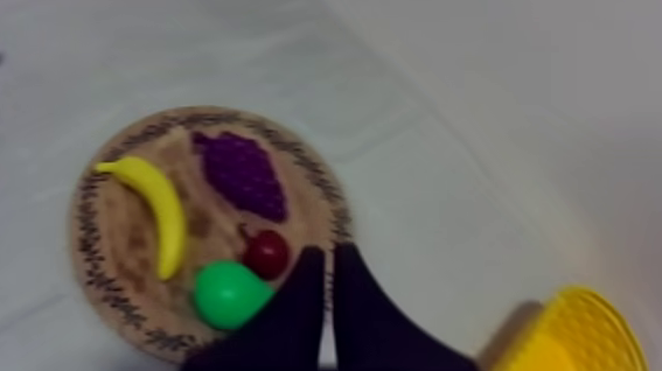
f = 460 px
i need the depth for the round green pear at column 222, row 294
a. 18 cm
b. 37 cm
c. 170 cm
d. 80 cm

b. 37 cm

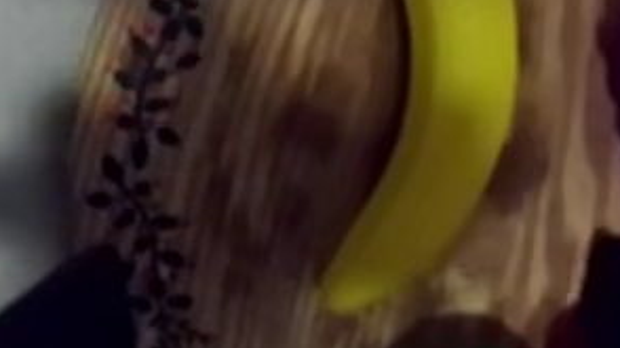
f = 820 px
i need the depth for the wooden board at column 226, row 121
a. 7 cm
b. 13 cm
c. 25 cm
d. 3 cm

c. 25 cm

